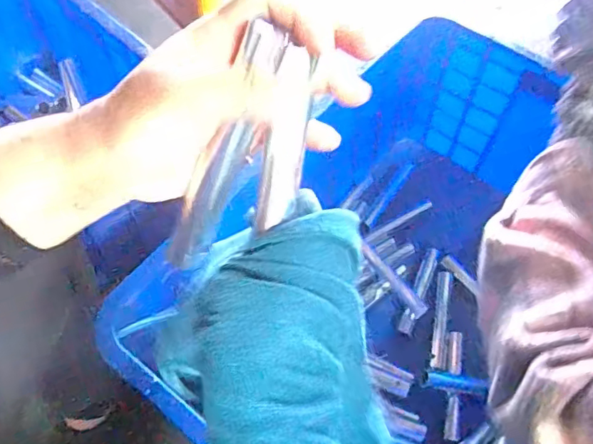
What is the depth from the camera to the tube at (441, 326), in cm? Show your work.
Edges: (445, 271), (437, 370)
True span across the line of sight ≈ 13.7 cm
Apparent span = √((445 - 437)² + (370 - 271)²) = 99 px
Focal length ≈ 540 px
Depth = focal length · true span / apparent span = 540 · 13.7 / 99 = 74.7 cm
